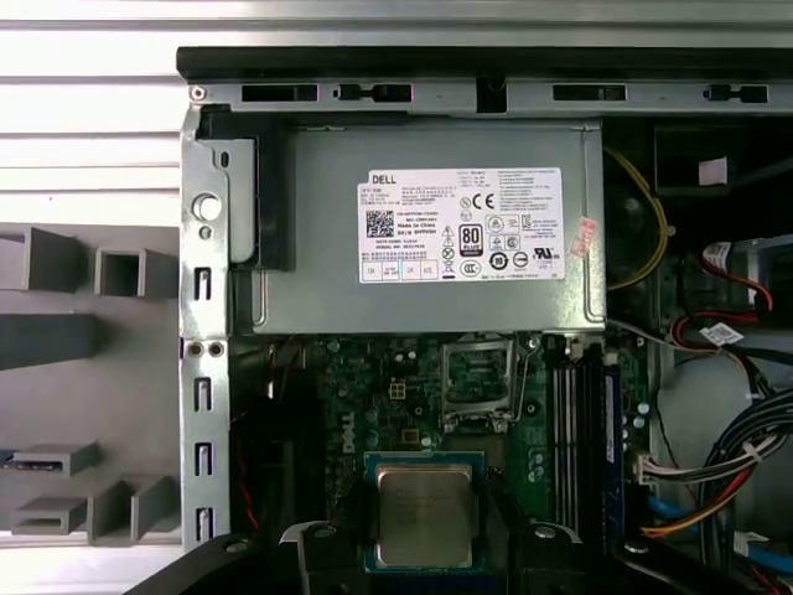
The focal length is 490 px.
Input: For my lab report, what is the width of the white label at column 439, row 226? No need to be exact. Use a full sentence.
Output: The span of the white label at column 439, row 226 from edge to edge is 4cm.
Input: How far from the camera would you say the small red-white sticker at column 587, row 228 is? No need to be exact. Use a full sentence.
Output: From where the picture was taken, the small red-white sticker at column 587, row 228 is about 19cm away.
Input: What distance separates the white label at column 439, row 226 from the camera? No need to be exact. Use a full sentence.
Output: From the viewpoint of this photo, the white label at column 439, row 226 is 18cm away.
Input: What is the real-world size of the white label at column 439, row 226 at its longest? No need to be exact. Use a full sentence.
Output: The estimate for the length of the white label at column 439, row 226 is 8cm.
